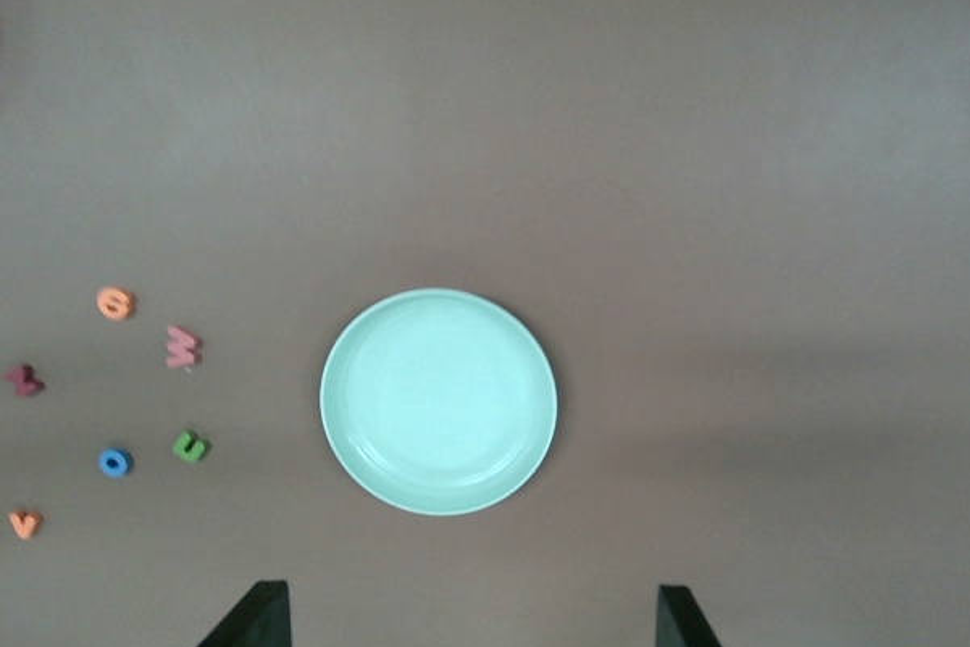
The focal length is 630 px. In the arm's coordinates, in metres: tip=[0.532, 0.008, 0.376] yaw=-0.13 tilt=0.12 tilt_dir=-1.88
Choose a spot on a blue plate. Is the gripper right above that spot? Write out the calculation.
Blue plate: at (439, 405)
Going straight down, the gripper lands at: (512, 341)
Gap right in the picture ~ -0.064 m
Gap up in the picture ~ -0.059 m
Picture right, in the arm's axes = (cos(yaw), sin(yaw)) = (cos(-0.13), sin(-0.13)) = (0.992, -0.130)
Picture up, in the arm's axes = (-sin(yaw), cos(yaw)) = (0.130, 0.992)
Move = gap right * picture right + gap up * picture up = -0.064 * (0.992, -0.130) + (-0.059) * (0.130, 0.992) = (-0.071, -0.050) m
Target = tip + move = (0.532, 0.008) + (-0.071, -0.050) = (0.461, -0.042) m
Distance to move = sqrt((-0.071)**2 + (-0.050)**2) = 0.087 m
Lined up (within 0.02 m)? 0.087 >= 0.02, so no
